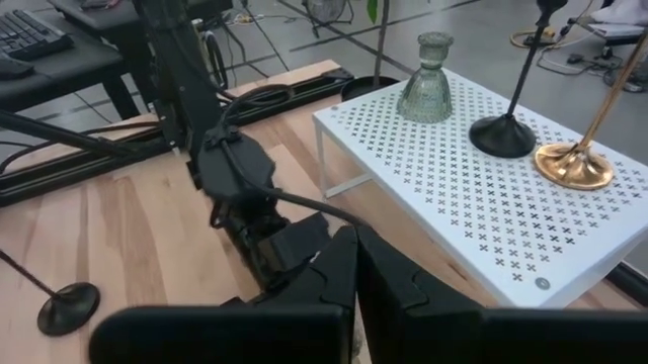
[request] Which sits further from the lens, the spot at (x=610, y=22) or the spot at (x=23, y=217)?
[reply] spot at (x=610, y=22)
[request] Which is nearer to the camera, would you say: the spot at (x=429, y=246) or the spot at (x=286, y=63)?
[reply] spot at (x=429, y=246)
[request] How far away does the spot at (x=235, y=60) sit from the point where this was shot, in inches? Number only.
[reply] 122.7
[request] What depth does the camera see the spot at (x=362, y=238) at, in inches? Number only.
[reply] 3.6
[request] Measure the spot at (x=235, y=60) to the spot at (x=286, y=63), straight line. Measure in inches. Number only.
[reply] 19.6
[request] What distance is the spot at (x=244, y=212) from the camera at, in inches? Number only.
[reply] 11.5
